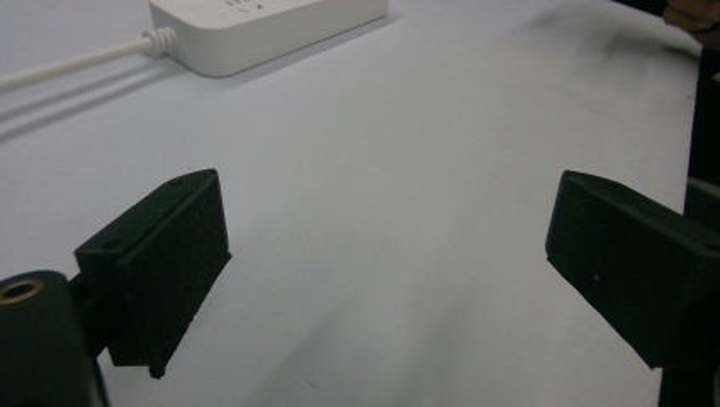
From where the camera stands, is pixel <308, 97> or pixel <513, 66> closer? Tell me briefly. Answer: I'd say pixel <308, 97>.
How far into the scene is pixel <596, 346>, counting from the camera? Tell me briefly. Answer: Approximately 5.5 inches.
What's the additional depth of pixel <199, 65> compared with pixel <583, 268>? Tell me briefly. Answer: by 5.7 inches
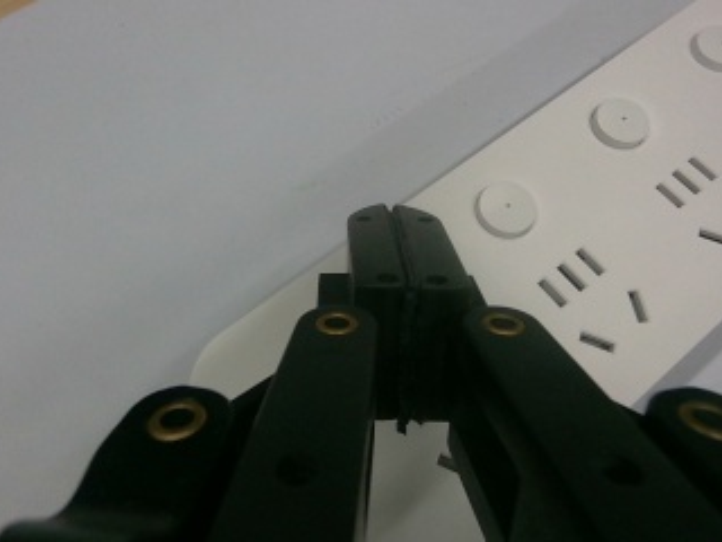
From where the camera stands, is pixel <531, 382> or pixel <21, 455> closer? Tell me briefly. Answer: I'd say pixel <531, 382>.
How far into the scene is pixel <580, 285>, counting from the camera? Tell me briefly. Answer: Approximately 4.5 inches.
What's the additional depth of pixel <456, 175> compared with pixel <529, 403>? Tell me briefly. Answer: by 2.6 inches
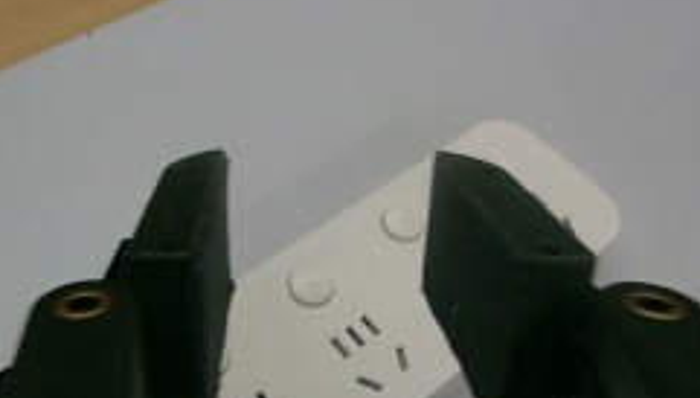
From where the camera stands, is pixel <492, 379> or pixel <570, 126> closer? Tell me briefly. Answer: I'd say pixel <492, 379>.
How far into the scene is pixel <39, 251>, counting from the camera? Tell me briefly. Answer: Approximately 9.3 inches.
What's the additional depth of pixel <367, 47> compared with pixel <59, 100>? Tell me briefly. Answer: by 1.9 inches
